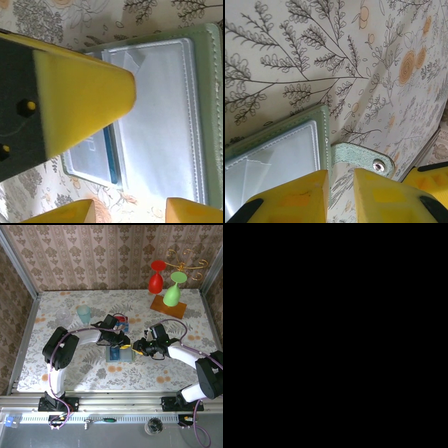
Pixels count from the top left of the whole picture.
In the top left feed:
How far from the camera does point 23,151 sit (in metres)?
0.093

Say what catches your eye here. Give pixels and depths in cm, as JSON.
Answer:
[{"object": "blue credit card", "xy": [111, 149], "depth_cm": 18.8}, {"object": "card holder", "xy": [165, 106], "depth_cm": 14.4}]

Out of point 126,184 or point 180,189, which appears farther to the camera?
point 126,184

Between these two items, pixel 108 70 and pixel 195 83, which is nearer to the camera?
pixel 108 70

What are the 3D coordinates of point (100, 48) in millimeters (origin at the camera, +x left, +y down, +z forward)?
(7, -41, 181)

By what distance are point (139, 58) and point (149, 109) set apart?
0.029 meters

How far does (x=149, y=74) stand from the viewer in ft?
0.481

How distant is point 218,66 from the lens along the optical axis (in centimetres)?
12.0

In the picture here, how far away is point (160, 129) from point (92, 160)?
7.5 cm

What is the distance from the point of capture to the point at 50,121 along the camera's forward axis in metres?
0.090

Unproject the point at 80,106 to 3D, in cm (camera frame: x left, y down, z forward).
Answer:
(1.0, -0.2, 9.5)

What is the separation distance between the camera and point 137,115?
16.1 centimetres

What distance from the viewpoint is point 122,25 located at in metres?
0.163

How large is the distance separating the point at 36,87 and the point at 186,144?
83 millimetres

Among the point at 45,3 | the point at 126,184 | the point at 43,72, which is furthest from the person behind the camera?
the point at 45,3

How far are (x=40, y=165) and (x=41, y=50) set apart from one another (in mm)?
244

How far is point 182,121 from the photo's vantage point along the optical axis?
0.451 feet

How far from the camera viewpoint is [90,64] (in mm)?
96
